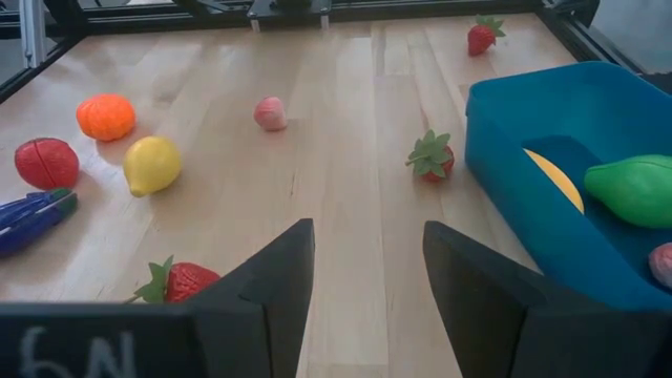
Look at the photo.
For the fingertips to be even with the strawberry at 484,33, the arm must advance 35 cm.
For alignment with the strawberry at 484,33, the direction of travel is right.
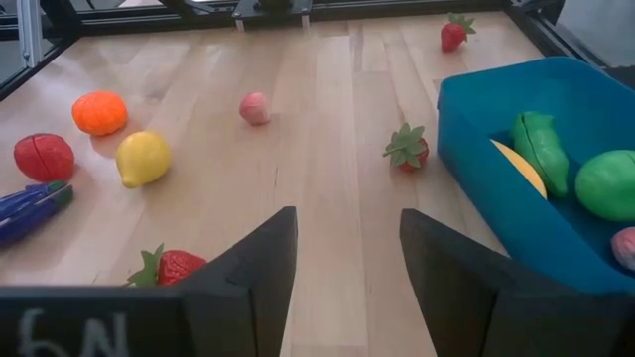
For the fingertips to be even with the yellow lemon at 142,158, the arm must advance 17 cm.
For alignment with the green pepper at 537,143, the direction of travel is right.
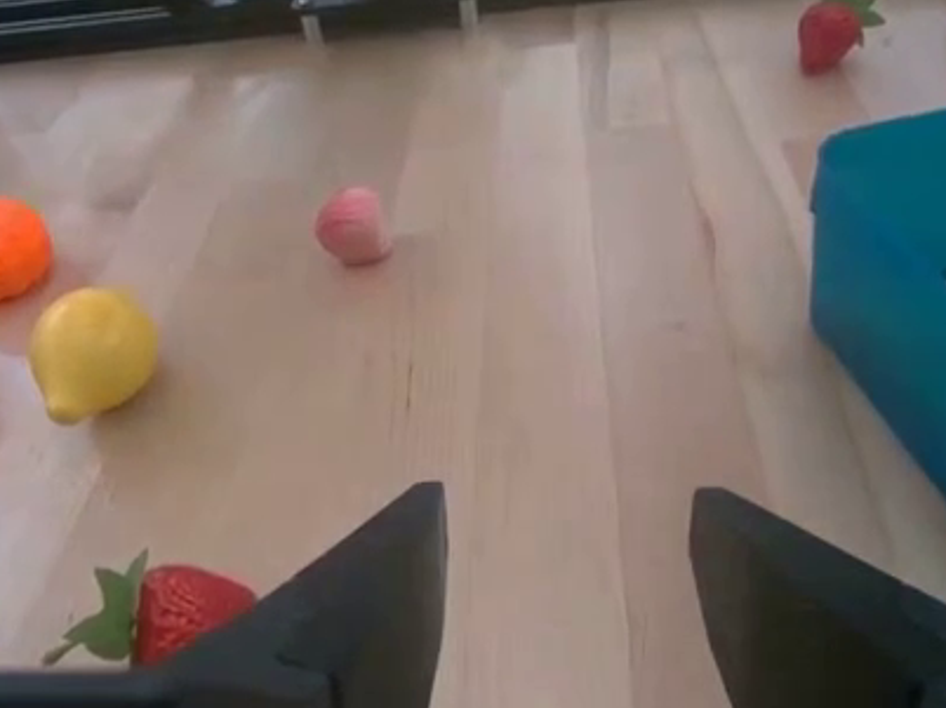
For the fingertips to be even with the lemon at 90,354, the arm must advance 17 cm.
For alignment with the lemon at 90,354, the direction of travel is left.
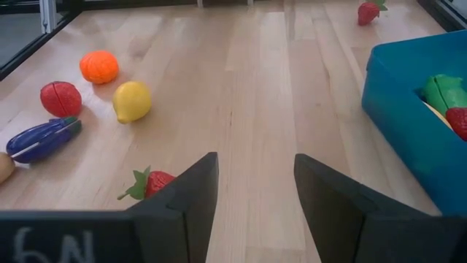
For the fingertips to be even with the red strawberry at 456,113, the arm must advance 11 cm.
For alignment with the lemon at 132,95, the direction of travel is left.
